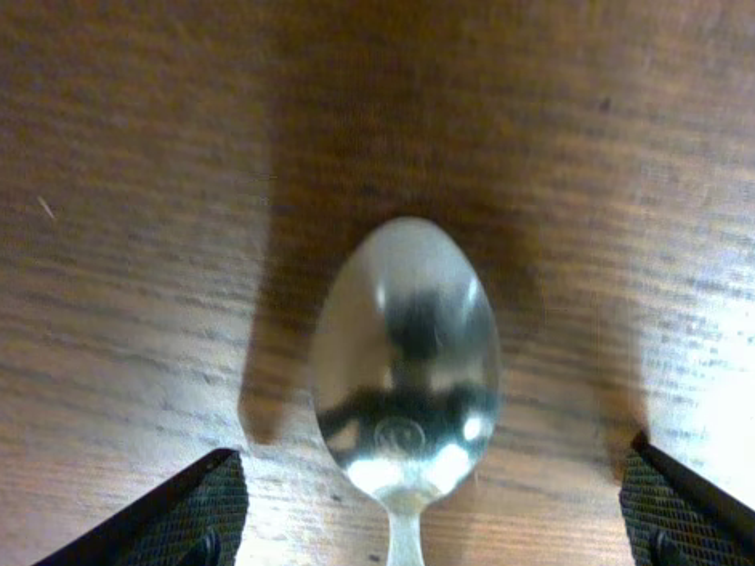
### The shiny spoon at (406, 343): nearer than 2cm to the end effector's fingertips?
no

